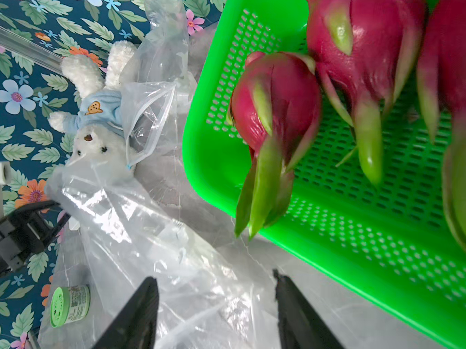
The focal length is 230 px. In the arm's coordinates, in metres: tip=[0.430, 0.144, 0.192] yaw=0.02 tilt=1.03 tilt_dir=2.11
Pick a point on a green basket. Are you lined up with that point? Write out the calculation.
Green basket: pixel (375, 238)
Spot straight below the gripper: (327, 271)
Error right in the image ≈ 0.048 m
Error up in the image ≈ 0.024 m
Image right, in the arm's axes = (cos(yaw), sin(yaw)) = (cos(0.02), sin(0.02)) = (1.000, 0.020)
Image up, in the arm's axes = (-sin(yaw), cos(yaw)) = (-0.020, 1.000)
Move = error right × image right + error up × image up = 0.048 × (1.000, 0.020) + 0.024 × (-0.020, 1.000) = (0.048, 0.025) m
Target = tip + move = (0.430, 0.144) + (0.048, 0.025) = (0.478, 0.169) m
Length of the move = √(0.048² + 0.025²) = 0.054 m
Lined up (within 0.02 m)? 0.054 ≥ 0.02, so no
